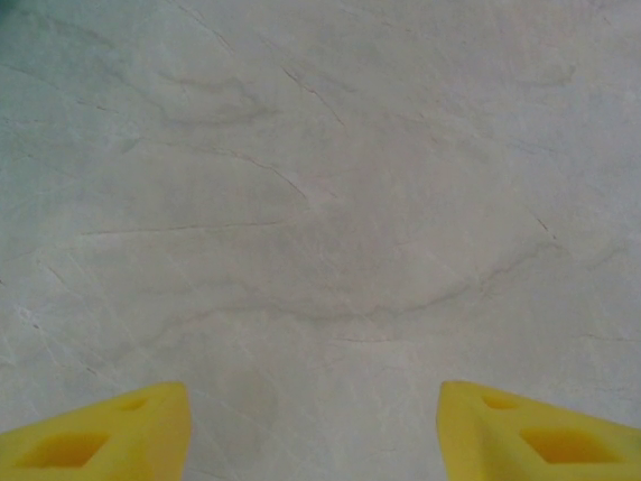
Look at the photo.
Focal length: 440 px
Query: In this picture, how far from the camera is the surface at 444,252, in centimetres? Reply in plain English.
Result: In this image, the depth of the surface at 444,252 is roughly 26.6 centimeters.
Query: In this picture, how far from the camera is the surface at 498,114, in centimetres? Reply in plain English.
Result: The range from the camera to the surface at 498,114 is 30.7 centimeters.
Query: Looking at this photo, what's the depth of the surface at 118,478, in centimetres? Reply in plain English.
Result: The range from the camera to the surface at 118,478 is 6.1 centimeters.
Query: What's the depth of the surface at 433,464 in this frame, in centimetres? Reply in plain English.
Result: The range from the camera to the surface at 433,464 is 23.2 centimeters.
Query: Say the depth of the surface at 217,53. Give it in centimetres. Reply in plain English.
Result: Looking through the camera, the surface at 217,53 is about 25.7 centimeters away.
